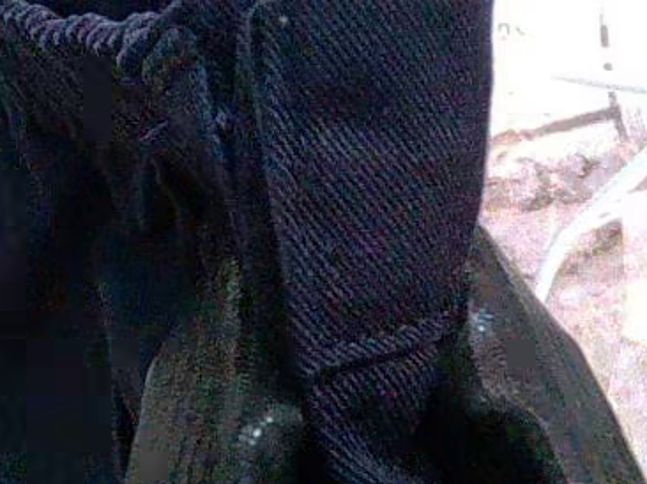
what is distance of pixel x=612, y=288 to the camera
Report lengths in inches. approx. 47.6 inches
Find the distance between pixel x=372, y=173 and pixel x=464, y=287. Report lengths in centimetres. approx. 1.5 centimetres
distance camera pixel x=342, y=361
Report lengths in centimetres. approx. 6.2 centimetres
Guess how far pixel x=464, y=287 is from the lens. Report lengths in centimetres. approx. 6.7 centimetres
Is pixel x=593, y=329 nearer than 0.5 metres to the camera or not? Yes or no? no
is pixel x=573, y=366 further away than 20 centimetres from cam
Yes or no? no
